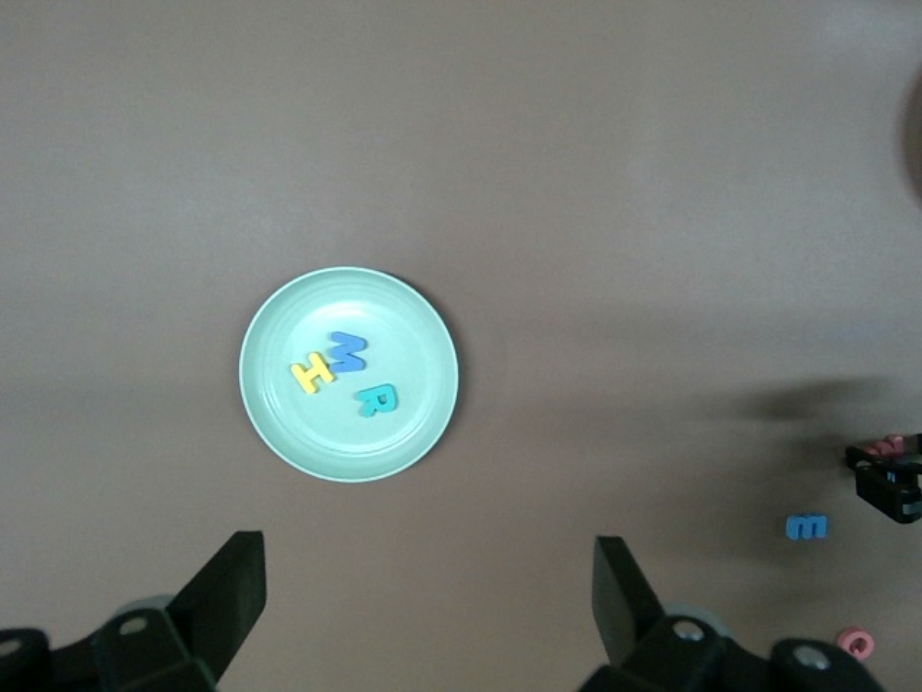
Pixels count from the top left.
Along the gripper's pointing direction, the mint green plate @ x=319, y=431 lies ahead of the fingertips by three hundred sixty-seven millimetres.
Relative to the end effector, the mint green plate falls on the left.
